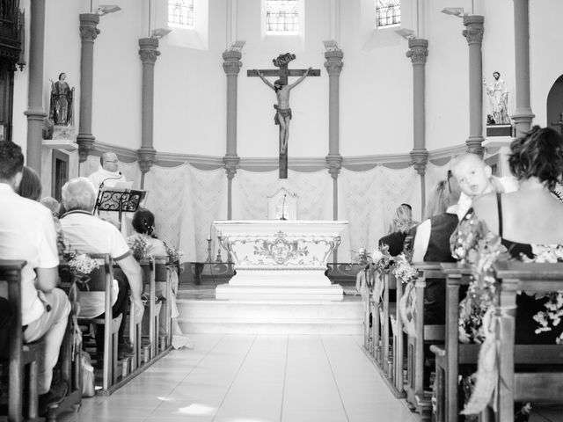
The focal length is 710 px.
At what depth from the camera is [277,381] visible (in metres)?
4.98

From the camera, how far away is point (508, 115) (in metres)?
9.68

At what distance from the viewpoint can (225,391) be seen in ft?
15.0

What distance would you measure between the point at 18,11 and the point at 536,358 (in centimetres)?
773

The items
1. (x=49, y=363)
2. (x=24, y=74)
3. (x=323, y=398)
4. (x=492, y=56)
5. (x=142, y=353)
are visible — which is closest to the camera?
(x=49, y=363)

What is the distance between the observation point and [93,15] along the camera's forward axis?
11391 millimetres

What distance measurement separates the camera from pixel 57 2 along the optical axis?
10.5m

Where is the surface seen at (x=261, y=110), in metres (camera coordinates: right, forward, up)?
(-0.38, 13.68, 1.94)

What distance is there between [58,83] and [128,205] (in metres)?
3.57

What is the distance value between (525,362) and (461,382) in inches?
19.0

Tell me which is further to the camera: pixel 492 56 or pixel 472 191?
pixel 492 56

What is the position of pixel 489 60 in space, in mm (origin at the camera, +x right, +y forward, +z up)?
(3228, 10992, 2341)

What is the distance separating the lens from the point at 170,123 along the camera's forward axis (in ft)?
43.5

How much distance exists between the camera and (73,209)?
4.68 meters

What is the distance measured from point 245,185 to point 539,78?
19.7 feet

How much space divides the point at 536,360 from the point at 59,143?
7963mm

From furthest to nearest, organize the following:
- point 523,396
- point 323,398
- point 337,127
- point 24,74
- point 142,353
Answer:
1. point 337,127
2. point 24,74
3. point 142,353
4. point 323,398
5. point 523,396

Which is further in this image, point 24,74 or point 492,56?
point 492,56

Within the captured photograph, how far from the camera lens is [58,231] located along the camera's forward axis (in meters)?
4.09

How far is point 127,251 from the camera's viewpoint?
180 inches

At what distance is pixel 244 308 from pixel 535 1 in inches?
219

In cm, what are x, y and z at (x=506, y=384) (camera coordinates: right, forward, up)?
(75, 236, -58)

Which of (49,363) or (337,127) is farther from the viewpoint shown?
(337,127)
